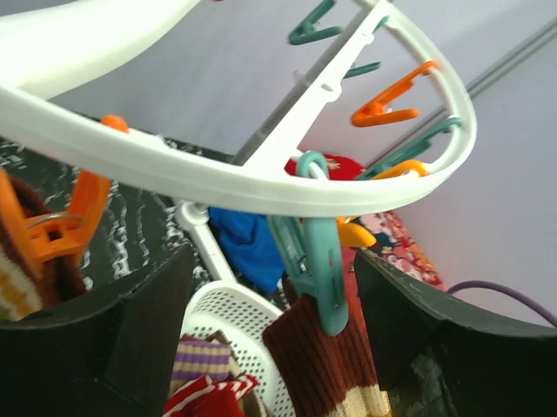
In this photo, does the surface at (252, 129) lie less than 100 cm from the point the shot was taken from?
yes
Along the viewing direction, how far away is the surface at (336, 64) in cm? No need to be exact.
19
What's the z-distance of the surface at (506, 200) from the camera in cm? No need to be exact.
83
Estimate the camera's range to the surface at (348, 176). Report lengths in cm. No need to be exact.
87
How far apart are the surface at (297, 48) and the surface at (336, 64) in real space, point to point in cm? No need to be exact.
51
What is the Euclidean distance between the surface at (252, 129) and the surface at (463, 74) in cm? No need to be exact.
57
